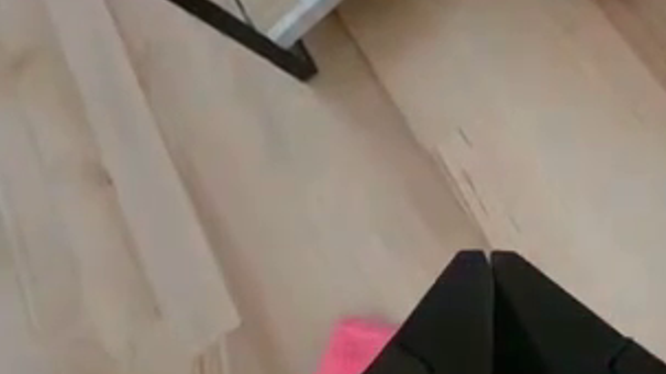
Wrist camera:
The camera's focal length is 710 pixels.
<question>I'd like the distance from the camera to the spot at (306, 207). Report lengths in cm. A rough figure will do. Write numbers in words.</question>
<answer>Forty centimetres</answer>
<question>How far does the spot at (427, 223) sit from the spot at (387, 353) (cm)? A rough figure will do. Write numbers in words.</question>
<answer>Twenty-nine centimetres</answer>
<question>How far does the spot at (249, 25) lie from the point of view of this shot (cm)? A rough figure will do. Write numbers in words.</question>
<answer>Thirty-nine centimetres</answer>
